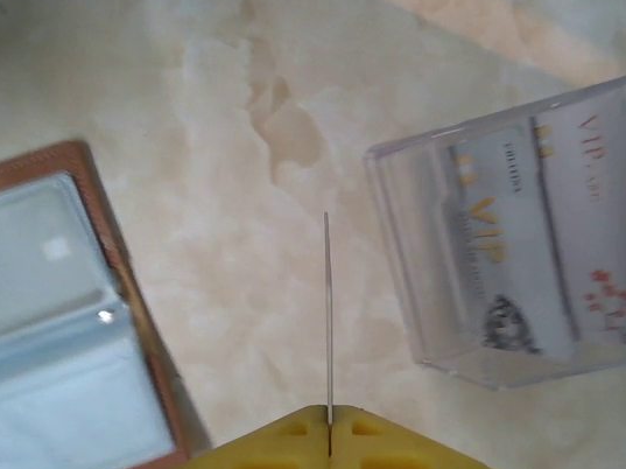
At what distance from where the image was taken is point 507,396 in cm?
22.2

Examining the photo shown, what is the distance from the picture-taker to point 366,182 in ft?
0.693

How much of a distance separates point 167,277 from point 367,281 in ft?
0.304

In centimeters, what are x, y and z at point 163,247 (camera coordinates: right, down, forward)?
(-6.8, 0.6, 21.1)

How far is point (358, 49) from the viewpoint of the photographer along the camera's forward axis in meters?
0.207

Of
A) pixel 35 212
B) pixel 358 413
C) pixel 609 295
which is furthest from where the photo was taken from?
pixel 35 212

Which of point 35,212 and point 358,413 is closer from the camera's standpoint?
point 358,413

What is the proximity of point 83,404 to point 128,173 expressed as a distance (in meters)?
0.105

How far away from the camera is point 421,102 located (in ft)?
0.686

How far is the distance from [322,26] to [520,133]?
99 mm

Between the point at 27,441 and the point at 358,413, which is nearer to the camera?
the point at 358,413

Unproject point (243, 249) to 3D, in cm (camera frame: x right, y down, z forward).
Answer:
(-3.2, 0.7, 21.2)

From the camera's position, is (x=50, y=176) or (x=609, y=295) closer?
(x=609, y=295)

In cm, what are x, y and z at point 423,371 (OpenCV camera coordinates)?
(5.4, 6.7, 21.9)

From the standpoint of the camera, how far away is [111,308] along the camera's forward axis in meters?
0.204

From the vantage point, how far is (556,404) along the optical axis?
0.223 metres

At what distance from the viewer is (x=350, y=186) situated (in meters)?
0.211

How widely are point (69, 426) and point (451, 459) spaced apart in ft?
0.637

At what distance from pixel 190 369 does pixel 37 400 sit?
0.216 feet

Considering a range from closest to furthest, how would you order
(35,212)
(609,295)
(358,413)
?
(358,413) → (609,295) → (35,212)

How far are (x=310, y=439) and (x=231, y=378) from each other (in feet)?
0.496

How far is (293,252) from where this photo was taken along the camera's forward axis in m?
0.213

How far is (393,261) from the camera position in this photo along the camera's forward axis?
21.4cm
